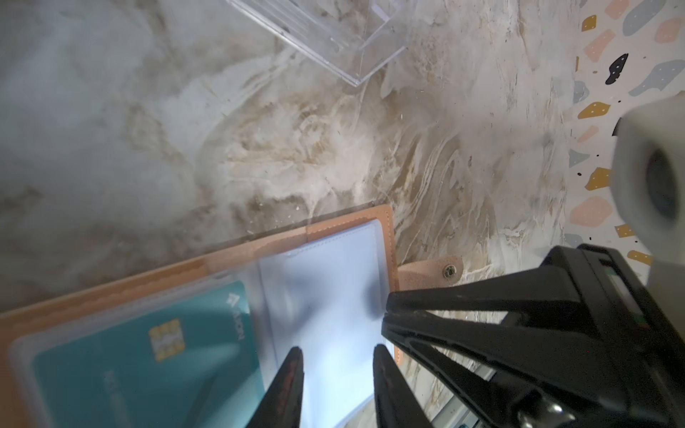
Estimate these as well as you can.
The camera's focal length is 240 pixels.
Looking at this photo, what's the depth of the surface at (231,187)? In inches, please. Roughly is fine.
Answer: 4 inches or so.
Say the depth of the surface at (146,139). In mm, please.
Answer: Its depth is about 78 millimeters.
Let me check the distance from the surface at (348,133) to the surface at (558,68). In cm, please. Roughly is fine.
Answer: I get 41 centimeters.
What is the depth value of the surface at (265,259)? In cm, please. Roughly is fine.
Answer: It's about 10 centimeters away.
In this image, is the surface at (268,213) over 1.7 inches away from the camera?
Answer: yep
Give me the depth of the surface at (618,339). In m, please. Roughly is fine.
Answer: The depth is 0.09 meters.
